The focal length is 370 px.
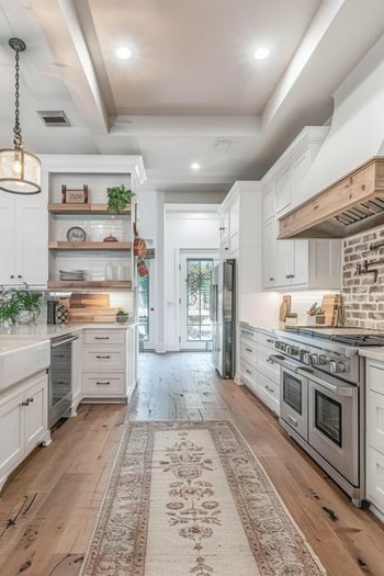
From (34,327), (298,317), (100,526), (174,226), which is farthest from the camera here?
(174,226)

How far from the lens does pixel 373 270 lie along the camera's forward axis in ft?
10.0

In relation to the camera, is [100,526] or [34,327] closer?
[100,526]

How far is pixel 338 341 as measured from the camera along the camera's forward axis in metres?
2.36

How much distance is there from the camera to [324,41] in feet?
9.00

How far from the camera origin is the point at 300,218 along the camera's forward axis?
317cm

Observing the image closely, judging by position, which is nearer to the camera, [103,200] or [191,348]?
[103,200]

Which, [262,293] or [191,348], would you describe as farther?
[191,348]

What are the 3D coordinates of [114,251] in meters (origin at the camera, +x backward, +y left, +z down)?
(-4.64, 0.99, -0.45)

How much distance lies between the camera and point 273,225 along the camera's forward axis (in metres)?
4.54

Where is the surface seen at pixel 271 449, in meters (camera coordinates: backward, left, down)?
(-2.81, -0.60, 1.24)

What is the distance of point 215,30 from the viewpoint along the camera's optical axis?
2911 millimetres

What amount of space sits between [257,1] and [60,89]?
185 centimetres

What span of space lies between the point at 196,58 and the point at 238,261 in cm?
246

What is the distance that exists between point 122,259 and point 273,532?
353 centimetres

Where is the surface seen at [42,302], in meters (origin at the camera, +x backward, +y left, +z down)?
(-4.56, 1.91, 0.19)

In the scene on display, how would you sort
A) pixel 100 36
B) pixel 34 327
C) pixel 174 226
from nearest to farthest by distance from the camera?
pixel 100 36
pixel 34 327
pixel 174 226

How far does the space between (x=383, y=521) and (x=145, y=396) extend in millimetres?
2852

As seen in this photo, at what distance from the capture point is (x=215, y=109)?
411 cm

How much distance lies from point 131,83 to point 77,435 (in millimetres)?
3272

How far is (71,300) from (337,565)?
3.78 metres

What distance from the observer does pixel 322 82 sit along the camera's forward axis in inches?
129

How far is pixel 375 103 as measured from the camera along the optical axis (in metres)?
2.53
